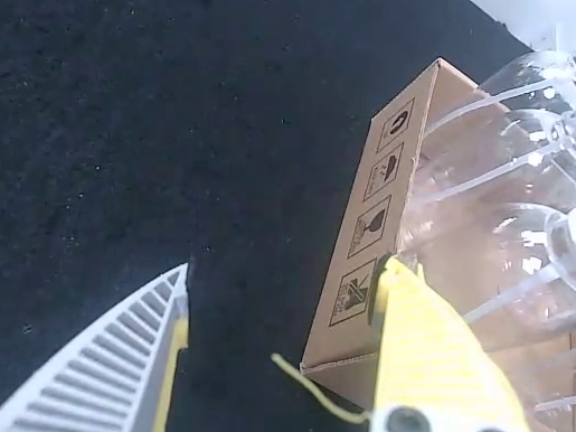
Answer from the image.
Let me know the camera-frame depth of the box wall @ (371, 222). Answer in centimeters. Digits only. 21.3
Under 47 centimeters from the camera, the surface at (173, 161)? yep
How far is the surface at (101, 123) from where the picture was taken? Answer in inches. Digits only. 7.9
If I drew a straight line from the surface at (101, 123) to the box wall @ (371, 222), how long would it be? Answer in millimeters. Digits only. 117
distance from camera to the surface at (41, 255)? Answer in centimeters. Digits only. 16.9
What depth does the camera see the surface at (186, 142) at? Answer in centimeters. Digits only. 21.6
